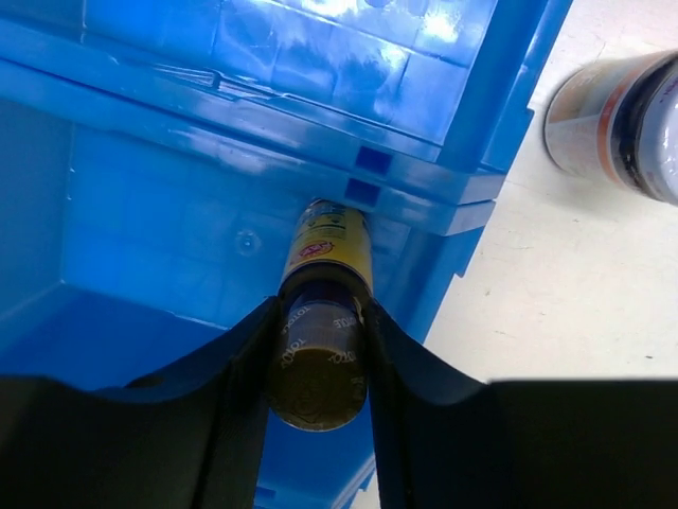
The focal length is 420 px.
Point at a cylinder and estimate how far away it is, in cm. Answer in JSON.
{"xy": [610, 127], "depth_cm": 17.3}
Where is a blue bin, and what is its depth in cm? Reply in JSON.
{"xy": [173, 129], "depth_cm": 13.0}
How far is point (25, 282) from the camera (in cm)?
23.6
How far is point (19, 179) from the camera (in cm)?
20.8
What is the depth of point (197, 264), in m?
0.26
